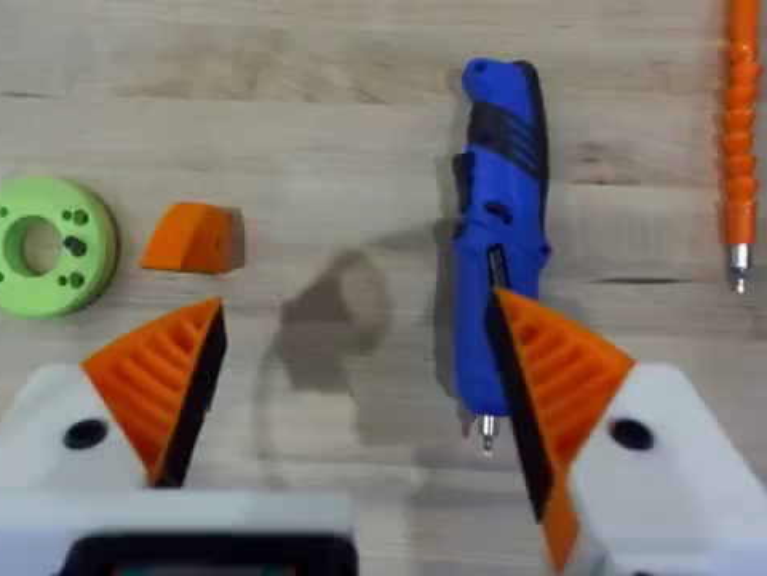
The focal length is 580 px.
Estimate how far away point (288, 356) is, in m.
0.37
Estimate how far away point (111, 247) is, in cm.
36.6
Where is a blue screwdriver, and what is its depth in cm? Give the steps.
Pixel: (497, 240)
Endpoints: (453, 256), (548, 256)
Span in the image = 548 - 453 = 95 px
Physical span ≈ 5.5 cm
Distance = focal length · physical span / span in the image = 580 · 5.5 / 95 = 33.6 cm
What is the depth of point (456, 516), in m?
0.37
